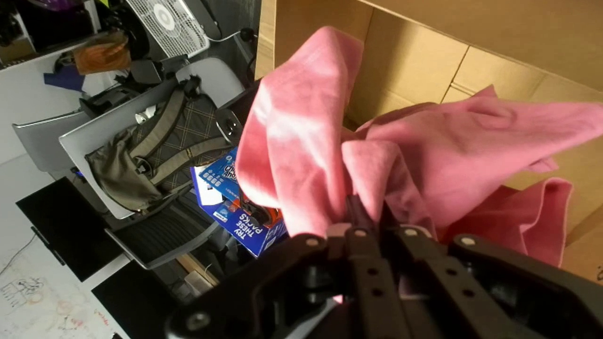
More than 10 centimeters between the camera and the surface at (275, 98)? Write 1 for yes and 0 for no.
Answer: 1
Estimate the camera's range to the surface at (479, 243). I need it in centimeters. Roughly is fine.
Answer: roughly 12 centimeters
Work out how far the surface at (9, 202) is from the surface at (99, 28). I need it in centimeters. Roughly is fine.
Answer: roughly 157 centimeters
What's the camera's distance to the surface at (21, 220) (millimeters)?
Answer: roughly 2700 millimeters
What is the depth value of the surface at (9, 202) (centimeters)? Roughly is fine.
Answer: roughly 277 centimeters
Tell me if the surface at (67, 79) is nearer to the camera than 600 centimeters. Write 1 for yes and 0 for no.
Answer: 1
